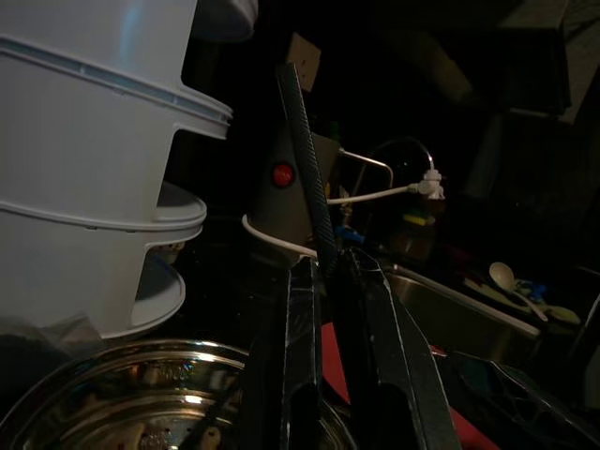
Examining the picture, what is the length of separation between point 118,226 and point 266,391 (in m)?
0.27

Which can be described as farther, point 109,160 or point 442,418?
point 109,160

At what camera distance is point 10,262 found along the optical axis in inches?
10.74

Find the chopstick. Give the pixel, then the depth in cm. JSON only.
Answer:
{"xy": [307, 159], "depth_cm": 10.3}

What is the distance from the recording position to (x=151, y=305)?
386mm

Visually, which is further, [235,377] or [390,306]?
[235,377]

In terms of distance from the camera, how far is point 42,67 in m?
0.24

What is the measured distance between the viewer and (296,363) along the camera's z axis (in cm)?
6.9

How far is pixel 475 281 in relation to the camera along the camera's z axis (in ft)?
3.54

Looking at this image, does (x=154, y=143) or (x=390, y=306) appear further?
(x=154, y=143)

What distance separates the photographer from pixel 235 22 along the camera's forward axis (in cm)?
36.5

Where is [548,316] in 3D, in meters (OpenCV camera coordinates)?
(0.635, 0.248, 0.969)

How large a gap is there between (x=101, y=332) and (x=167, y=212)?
0.12 m

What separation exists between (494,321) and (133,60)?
36.35 inches

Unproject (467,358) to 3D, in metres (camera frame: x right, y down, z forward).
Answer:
(0.083, 0.070, 0.190)

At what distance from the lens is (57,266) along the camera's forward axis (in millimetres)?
283

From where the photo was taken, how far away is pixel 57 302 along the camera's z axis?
0.951ft
